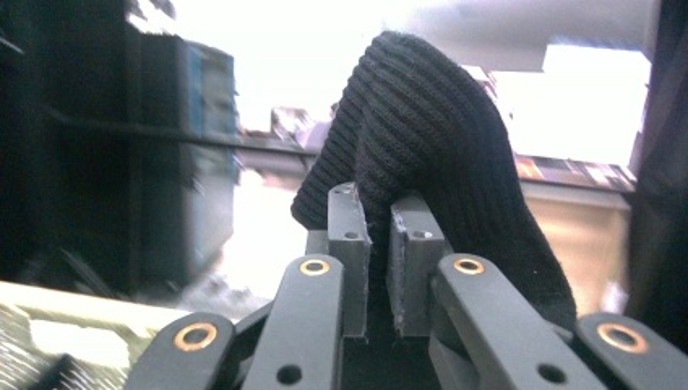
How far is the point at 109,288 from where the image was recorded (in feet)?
4.783

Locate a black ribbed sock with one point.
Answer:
(430, 155)

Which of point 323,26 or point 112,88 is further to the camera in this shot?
point 323,26

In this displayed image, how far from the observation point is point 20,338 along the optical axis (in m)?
0.298

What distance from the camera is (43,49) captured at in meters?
1.200

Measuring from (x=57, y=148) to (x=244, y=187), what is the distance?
96.9cm

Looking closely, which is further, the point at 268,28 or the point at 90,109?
the point at 268,28

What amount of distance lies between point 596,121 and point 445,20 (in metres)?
0.679

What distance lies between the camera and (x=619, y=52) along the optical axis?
4.037ft

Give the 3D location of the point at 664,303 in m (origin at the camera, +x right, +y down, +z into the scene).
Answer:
(0.927, 0.313, 1.012)

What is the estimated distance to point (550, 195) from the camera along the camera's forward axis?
4.667 ft

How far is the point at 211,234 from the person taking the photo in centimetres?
186.1

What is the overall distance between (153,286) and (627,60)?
209.9 centimetres

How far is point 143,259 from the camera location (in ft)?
4.998

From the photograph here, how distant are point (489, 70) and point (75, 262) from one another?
1821 mm

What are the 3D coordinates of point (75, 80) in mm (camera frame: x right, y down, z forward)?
(-949, -404, 1239)

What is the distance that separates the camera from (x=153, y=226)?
59.82 inches
